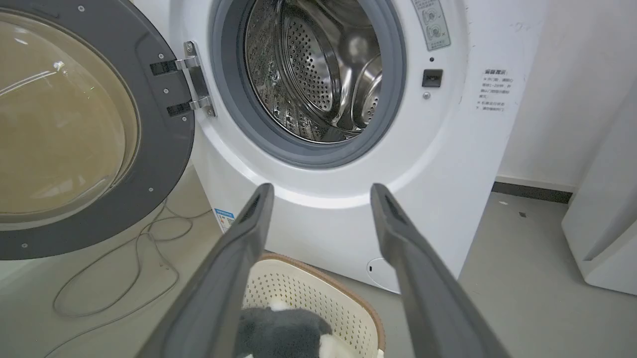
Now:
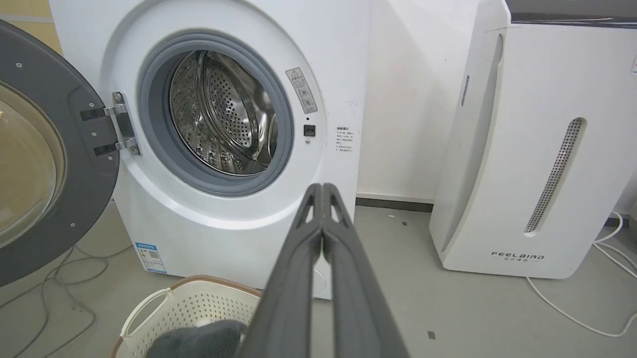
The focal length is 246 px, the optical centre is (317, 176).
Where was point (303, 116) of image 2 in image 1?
[425, 55]
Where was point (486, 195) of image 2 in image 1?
out of view
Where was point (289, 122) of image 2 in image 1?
[401, 65]
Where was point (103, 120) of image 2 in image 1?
[175, 75]
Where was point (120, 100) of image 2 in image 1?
[192, 51]
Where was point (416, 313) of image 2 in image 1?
[542, 339]
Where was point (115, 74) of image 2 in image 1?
[185, 20]
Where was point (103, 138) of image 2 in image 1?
[176, 97]
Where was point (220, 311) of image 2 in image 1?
[296, 293]
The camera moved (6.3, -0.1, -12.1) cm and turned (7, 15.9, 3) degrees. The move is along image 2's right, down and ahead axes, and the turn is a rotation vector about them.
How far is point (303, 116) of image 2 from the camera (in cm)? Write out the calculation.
Match in image 1: (425, 55)
Lens distortion: small
With the camera's turn undone = (425, 55) rotated by (-7, -15.9, -3) degrees = (343, 94)
Disparity in x = 343 − 303 = 40 px
Pixels from centre = 343 − 317 = 26 px
Depth = (focal length × move right − pixels from centre × move ahead) / disparity = (246 × 6.3 − 26 × (-12.1)) / 40 = (1549.8 − (-314.6)) / 40 = 1864.4 / 40 = 46.6 cm
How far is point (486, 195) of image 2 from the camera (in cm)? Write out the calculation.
Match in image 1: out of view, so can't triangulate
Depth ≈ 61.1 cm
